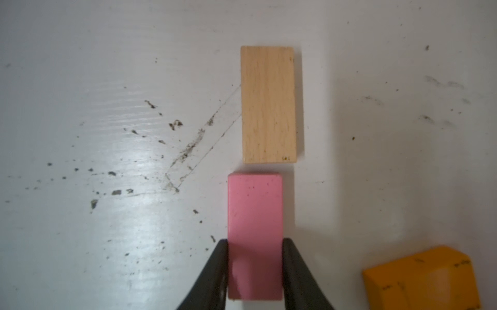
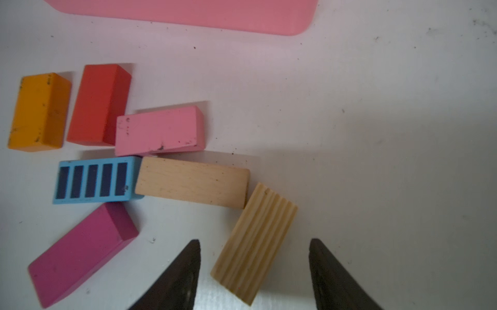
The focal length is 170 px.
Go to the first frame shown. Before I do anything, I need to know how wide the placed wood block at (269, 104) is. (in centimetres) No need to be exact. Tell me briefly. 3 cm
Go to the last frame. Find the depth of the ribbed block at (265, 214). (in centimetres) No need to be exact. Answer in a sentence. Its depth is about 11 cm.
